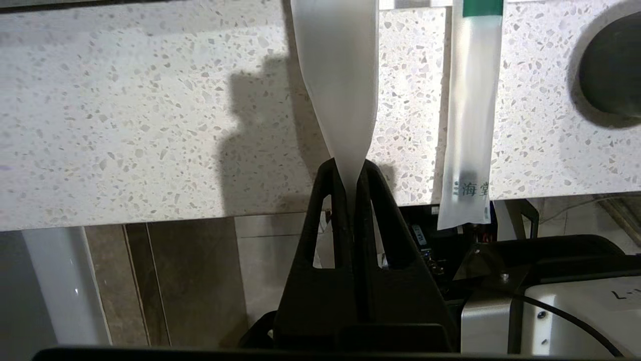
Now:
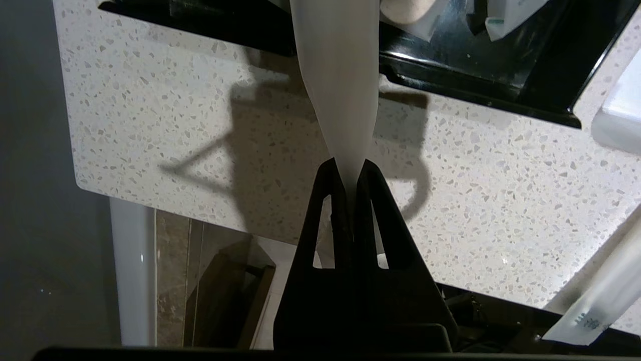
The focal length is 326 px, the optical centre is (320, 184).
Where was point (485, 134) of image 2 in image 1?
[270, 35]
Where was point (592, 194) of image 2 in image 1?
[397, 58]
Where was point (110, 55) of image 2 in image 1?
out of view
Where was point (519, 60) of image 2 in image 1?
out of view
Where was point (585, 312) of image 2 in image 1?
[457, 179]
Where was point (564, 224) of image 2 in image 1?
[393, 99]
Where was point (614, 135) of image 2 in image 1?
out of view
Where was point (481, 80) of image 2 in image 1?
out of view
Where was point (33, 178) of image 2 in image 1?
out of view
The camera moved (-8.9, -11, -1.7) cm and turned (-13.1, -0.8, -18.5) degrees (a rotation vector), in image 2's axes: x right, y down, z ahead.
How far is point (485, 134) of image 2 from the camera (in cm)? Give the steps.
In image 1: (270, 35)
Lens distortion: small
Without the rotation = (270, 35) rotated by (13.1, 0.8, 18.5) degrees = (338, -75)
Parallax in y = -75 - 134 = -209 px
Pixels from centre = -75 - 184 = -259 px
Depth = (focal length × move down - pixels from centre × move ahead) / parallax = (326 × (-11) - (-259) × (-1.7)) / (-209) = (-3586 - 440.3) / (-209) = -4026.3 / (-209) = 19.3 cm
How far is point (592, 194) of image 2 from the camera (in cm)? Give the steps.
In image 1: (397, 58)
Lens distortion: small
Without the rotation = (397, 58) rotated by (13.1, 0.8, 18.5) degrees = (464, 0)
Parallax in y = 0 - 194 = -194 px
Pixels from centre = 0 - 184 = -184 px
Depth = (focal length × move down - pixels from centre × move ahead) / parallax = (326 × (-11) - (-184) × (-1.7)) / (-194) = (-3586 - 312.8) / (-194) = -3898.8 / (-194) = 20.1 cm
